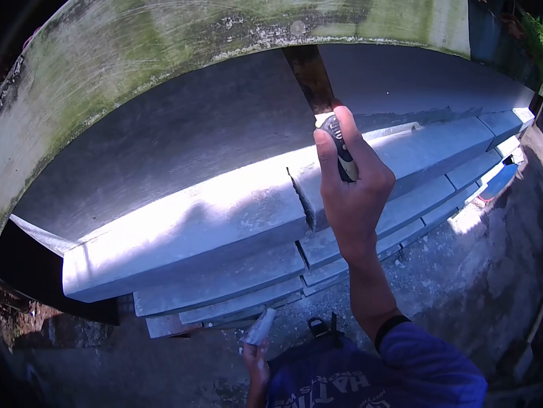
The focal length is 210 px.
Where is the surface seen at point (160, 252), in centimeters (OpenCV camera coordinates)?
(-15.7, 6.7, 25.8)

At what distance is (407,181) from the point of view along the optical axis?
0.28 meters

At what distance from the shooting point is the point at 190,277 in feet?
1.66

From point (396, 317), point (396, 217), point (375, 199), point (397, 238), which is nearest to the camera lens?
point (375, 199)

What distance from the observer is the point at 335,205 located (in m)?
0.20

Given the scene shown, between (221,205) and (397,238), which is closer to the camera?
(221,205)

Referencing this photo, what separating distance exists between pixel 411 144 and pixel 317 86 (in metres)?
0.24

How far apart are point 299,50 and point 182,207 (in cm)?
25.5

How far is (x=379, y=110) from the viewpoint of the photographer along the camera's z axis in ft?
0.88

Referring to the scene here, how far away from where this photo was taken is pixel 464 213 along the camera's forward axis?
140.2 centimetres

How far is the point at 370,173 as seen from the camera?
17.3 cm

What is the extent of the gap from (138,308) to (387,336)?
0.63 meters

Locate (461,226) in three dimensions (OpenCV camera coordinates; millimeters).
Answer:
(1826, 214, 1375)

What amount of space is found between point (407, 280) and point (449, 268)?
454 millimetres

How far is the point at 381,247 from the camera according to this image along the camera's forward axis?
0.74 metres

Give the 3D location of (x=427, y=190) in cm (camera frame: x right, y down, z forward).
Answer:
(49.3, -4.4, 52.7)

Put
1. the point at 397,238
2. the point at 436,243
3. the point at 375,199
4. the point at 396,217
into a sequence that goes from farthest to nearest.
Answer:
the point at 436,243 → the point at 397,238 → the point at 396,217 → the point at 375,199

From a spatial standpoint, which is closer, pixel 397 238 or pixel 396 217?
pixel 396 217

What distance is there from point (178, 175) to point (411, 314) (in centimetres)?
169.4

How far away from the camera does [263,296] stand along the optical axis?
71.2 cm

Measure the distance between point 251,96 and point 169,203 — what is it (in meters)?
0.20

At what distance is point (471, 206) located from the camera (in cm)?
145.0
